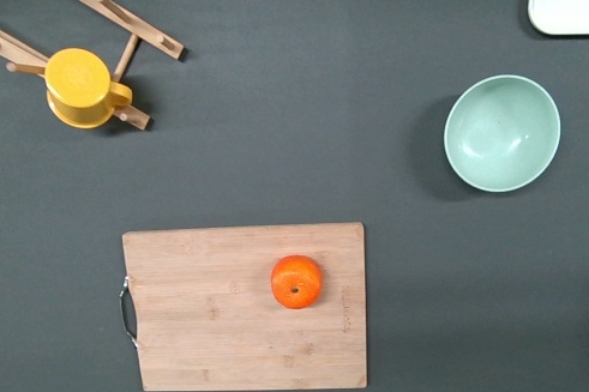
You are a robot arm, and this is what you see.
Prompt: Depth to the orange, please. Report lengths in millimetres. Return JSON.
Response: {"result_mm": 580}

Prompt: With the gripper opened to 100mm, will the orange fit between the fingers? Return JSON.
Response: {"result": true}

